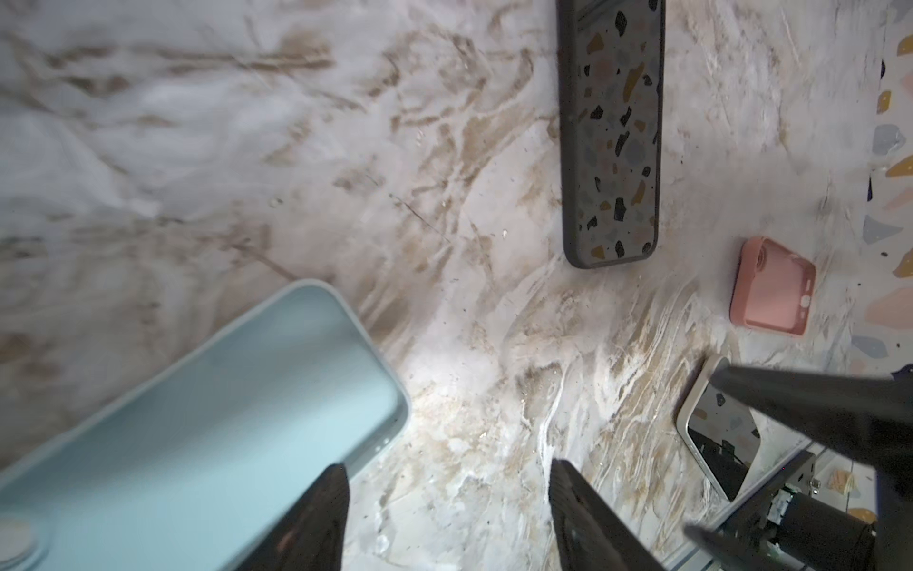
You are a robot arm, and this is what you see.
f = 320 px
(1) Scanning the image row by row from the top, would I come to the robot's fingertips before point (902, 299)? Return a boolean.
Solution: false
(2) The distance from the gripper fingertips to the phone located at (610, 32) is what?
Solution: 21.5 cm
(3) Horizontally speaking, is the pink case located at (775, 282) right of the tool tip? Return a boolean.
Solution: true
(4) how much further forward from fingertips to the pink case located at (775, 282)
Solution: 22.1 cm
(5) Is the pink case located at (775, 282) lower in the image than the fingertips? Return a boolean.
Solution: false
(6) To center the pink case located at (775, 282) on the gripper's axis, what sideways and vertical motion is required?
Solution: 31.9 cm right; 3.7 cm down
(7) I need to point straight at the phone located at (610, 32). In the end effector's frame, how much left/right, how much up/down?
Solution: 8.7 cm right; 13.0 cm up
